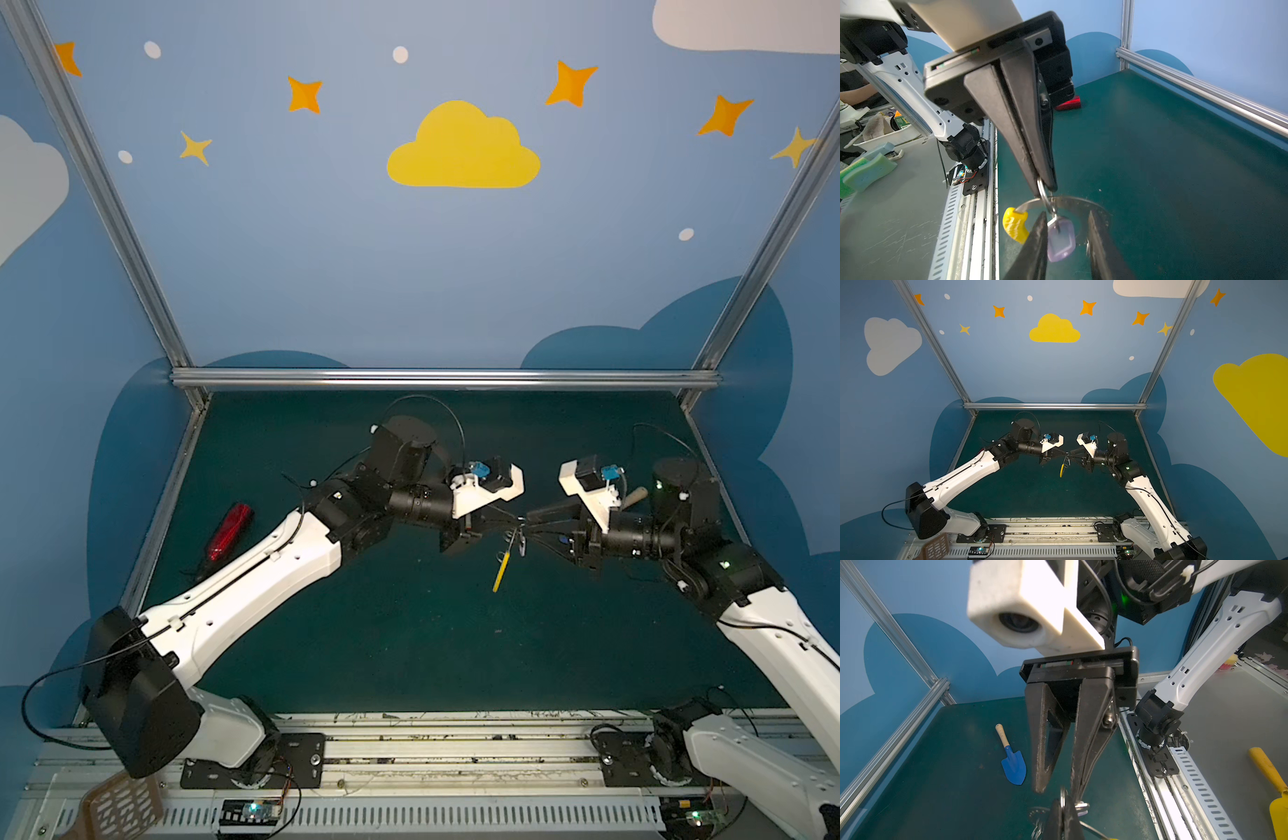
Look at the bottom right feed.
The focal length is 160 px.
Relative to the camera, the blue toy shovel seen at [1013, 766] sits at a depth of 44cm.
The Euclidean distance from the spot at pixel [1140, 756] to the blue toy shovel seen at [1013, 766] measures 35cm.
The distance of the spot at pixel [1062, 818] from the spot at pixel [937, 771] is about 55cm.
